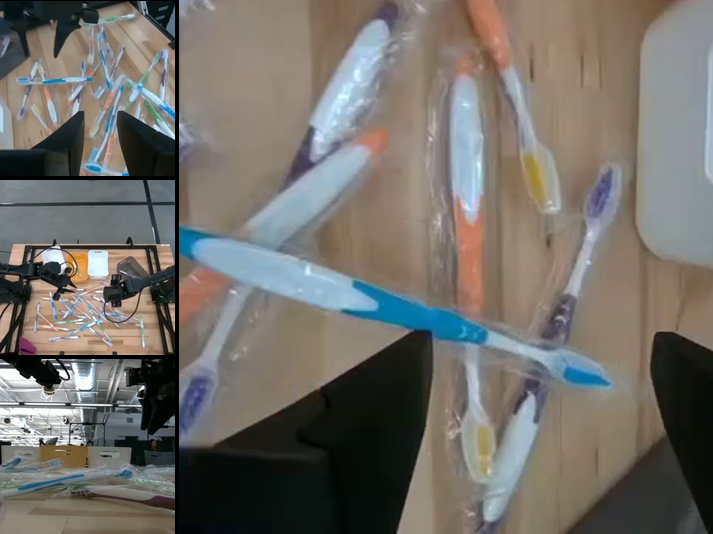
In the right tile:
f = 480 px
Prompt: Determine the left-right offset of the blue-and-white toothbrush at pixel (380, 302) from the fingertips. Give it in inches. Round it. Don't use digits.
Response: Left two inches.

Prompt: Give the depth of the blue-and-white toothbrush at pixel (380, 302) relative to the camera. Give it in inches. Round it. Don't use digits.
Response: Seven inches.

